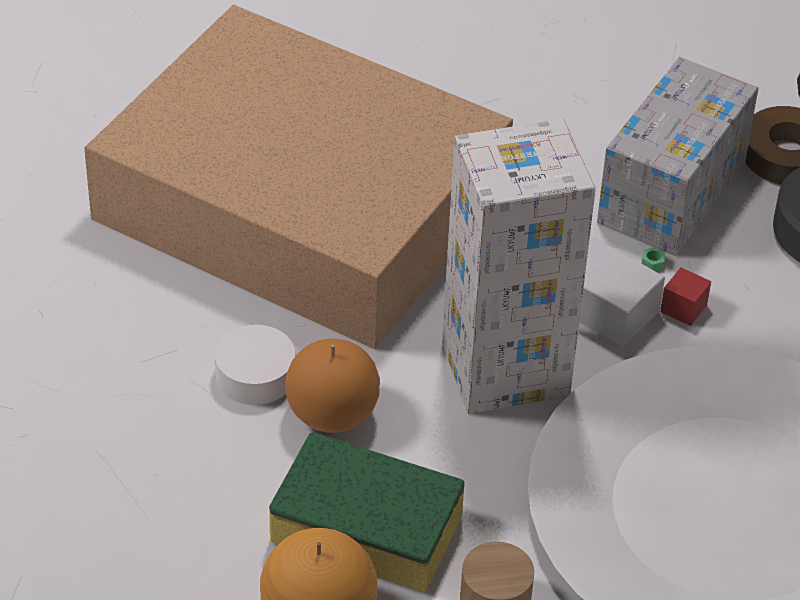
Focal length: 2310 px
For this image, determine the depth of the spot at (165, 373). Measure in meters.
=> about 1.61 m
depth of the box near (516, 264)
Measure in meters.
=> about 1.49 m
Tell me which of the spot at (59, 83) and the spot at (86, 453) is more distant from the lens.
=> the spot at (59, 83)
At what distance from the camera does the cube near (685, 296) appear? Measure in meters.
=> about 1.64 m
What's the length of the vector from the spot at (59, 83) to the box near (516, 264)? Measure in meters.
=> about 0.49 m
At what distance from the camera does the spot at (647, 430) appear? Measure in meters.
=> about 1.58 m
